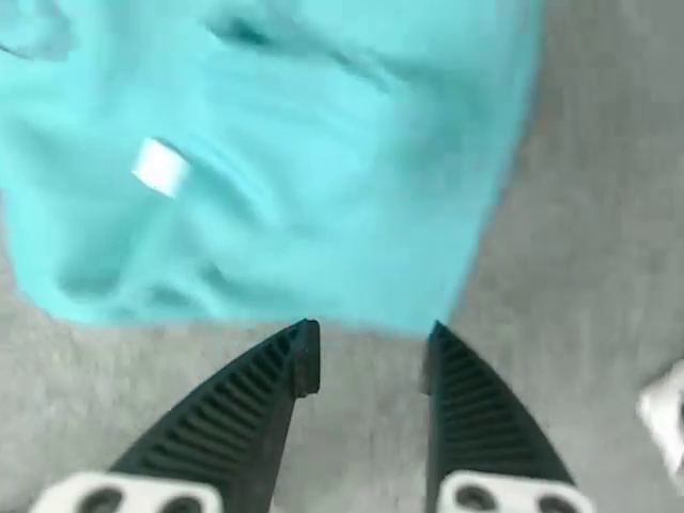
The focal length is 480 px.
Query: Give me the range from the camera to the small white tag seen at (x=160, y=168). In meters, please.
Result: 0.187 meters.
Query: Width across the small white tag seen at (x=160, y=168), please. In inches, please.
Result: 0.7 inches.
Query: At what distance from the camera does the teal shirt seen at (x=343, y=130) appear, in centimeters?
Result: 17.3 centimeters.
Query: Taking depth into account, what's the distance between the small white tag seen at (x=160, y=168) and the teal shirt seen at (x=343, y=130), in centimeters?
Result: 7.3 centimeters.
